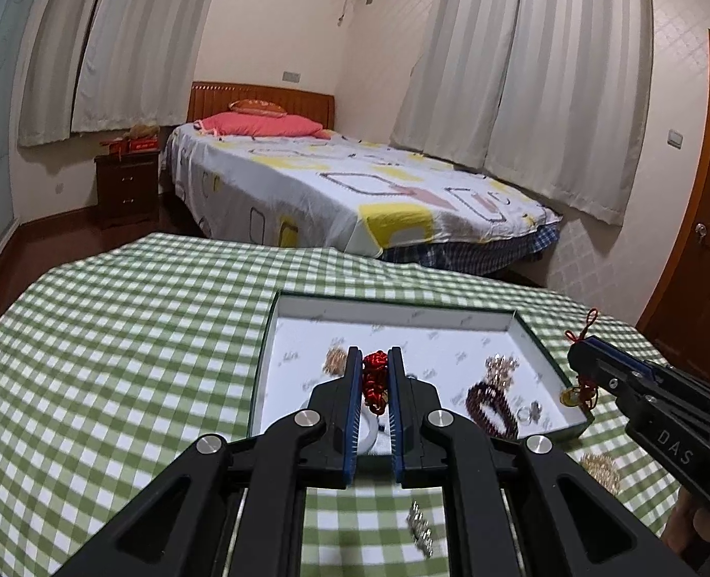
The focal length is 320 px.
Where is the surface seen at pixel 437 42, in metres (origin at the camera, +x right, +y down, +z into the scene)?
(0.542, -1.690, 1.644)

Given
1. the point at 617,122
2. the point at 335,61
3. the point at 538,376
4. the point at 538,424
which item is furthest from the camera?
the point at 335,61

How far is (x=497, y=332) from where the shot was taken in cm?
42.4

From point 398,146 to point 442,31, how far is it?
37.88 inches

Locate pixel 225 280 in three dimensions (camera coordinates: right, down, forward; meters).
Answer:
(-0.187, -0.011, 0.430)

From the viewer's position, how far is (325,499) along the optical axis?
197 millimetres

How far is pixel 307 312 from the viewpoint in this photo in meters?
0.38

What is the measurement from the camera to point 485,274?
3.679 ft

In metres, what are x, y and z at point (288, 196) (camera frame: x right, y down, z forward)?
(-0.167, -0.227, 0.751)

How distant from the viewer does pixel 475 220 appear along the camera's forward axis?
909 mm

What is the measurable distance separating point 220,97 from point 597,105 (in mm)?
2510

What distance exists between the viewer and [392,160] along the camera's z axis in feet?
4.94

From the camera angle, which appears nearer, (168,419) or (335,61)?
(168,419)

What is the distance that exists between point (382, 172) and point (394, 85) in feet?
5.31

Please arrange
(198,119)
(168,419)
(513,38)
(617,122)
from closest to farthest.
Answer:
(168,419), (617,122), (513,38), (198,119)

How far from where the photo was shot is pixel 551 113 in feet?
4.17

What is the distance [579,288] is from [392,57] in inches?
87.01

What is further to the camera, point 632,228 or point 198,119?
point 198,119

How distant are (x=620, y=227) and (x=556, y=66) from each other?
3.148 ft

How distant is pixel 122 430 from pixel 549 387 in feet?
1.49

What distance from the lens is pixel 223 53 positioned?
1.80 m

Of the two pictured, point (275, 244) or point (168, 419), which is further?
point (275, 244)

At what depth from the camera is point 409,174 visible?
1.17 meters
